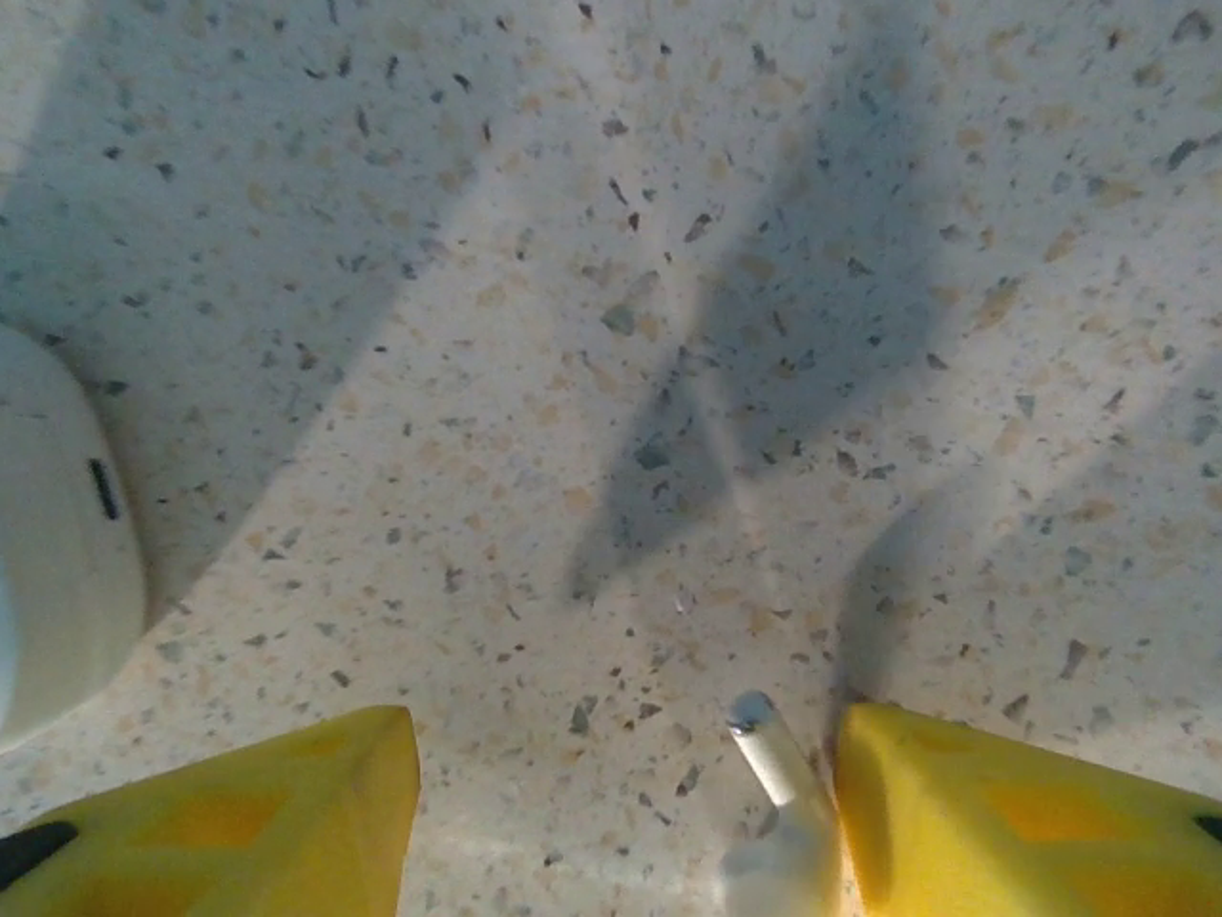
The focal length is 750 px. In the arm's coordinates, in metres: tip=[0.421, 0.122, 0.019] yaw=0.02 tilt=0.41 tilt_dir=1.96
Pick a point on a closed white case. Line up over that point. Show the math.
Closed white case: at (58, 554)
Spot straight below the gripper: (631, 726)
Gap right in the image ≈ -0.069 m
Gap up in the image ≈ 0.024 m
Image right, in the arm's axes = (cos(yaw), sin(yaw)) = (cos(0.02), sin(0.02)) = (1.000, 0.020)
Image up, in the arm's axes = (-sin(yaw), cos(yaw)) = (-0.020, 1.000)
Move = gap right × image right + gap up × image up = -0.069 × (1.000, 0.020) + 0.024 × (-0.020, 1.000) = (-0.069, 0.023) m
Target = tip + move = (0.421, 0.122) + (-0.069, 0.023) = (0.352, 0.145) m
Distance to move = √((-0.069)² + 0.023²) = 0.073 m
Already lined up (within 0.02 m)? 0.073 ≥ 0.02, so no
